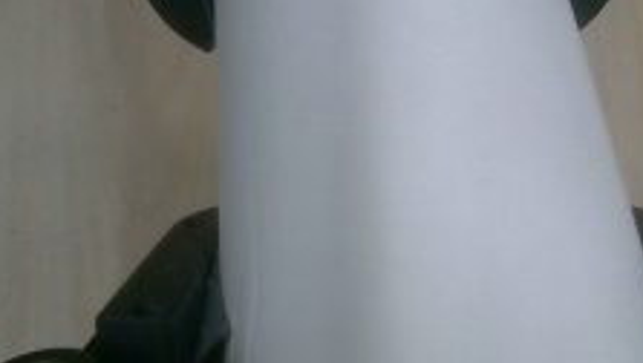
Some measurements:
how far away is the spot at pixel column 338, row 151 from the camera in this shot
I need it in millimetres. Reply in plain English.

It's about 69 mm away.

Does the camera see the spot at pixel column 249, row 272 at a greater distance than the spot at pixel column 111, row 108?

no

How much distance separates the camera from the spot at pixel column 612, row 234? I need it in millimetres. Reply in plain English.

Looks like 68 mm.

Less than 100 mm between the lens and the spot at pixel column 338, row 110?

yes

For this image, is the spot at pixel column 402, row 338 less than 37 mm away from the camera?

no

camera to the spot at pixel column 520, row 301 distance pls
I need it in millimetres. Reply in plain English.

Its depth is about 60 mm.

